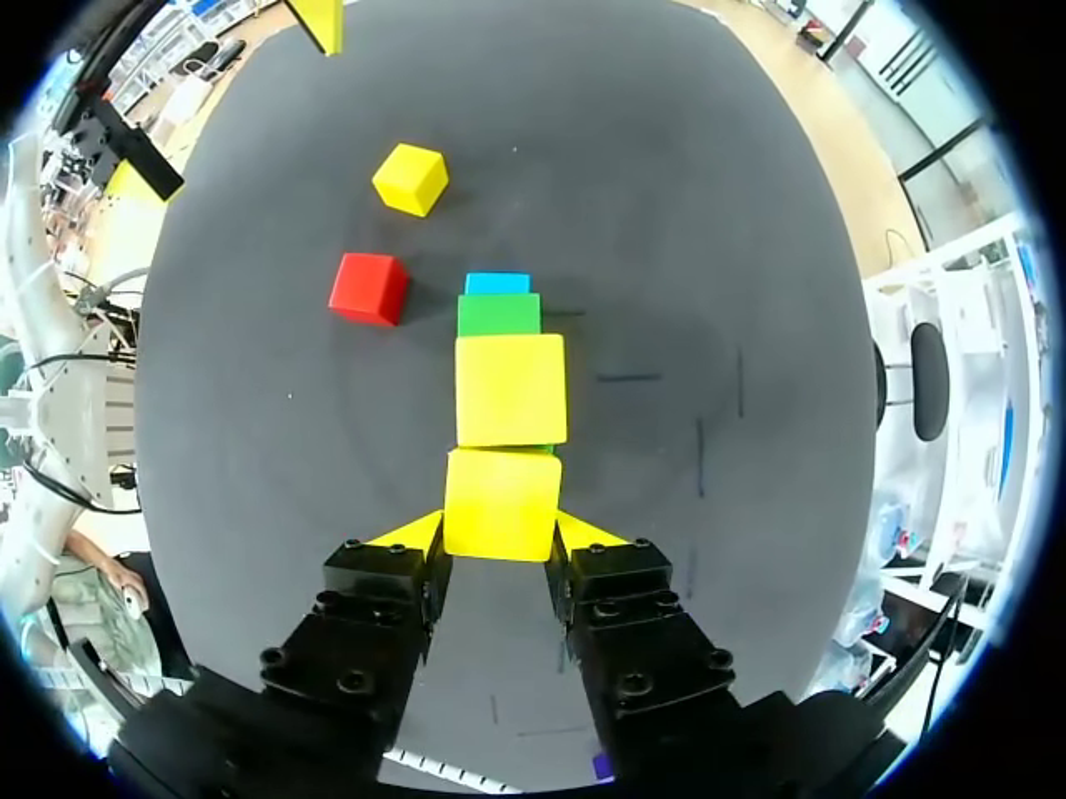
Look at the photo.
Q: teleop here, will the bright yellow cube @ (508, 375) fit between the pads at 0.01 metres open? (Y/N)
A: N.
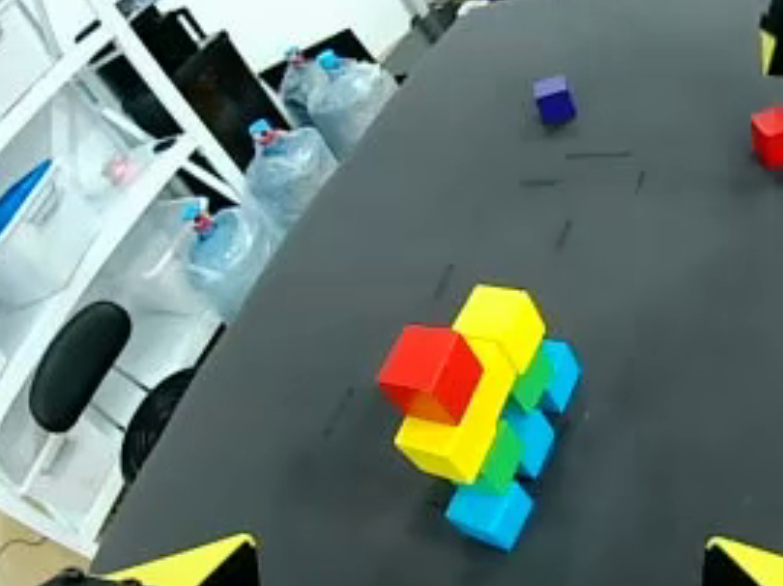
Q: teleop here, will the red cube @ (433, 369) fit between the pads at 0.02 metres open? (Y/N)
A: N.
